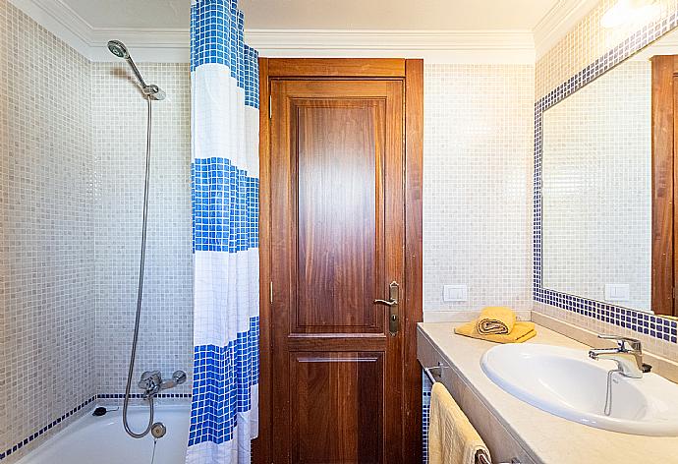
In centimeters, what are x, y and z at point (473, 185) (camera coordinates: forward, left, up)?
(237, -71, 25)

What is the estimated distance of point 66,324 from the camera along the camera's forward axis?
6.95ft

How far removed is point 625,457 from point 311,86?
2.05 meters

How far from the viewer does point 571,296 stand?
199 centimetres

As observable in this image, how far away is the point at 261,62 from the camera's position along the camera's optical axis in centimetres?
237

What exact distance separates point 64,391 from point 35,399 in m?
0.20

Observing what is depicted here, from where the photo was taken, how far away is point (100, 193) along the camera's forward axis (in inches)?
93.3

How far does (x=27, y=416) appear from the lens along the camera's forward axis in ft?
6.08

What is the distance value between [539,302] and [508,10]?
1.44m

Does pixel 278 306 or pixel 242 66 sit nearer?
pixel 242 66

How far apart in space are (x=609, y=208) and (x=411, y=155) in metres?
0.98

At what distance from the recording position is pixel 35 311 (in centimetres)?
191

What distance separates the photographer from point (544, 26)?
7.29 feet

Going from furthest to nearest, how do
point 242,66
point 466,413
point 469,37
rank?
point 469,37 → point 242,66 → point 466,413

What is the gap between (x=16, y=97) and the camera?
1.80 m

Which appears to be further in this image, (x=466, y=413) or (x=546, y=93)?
(x=546, y=93)

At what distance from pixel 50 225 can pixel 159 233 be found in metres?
0.50

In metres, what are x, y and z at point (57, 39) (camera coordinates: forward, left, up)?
(2.09, 1.31, 0.89)

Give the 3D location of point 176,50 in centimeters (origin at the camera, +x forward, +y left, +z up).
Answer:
(238, 86, 96)

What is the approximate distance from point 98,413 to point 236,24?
1.98 metres

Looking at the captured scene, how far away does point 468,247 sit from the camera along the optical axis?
2.38 m

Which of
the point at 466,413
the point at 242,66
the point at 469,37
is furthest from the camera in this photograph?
the point at 469,37

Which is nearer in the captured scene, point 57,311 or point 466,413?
point 466,413
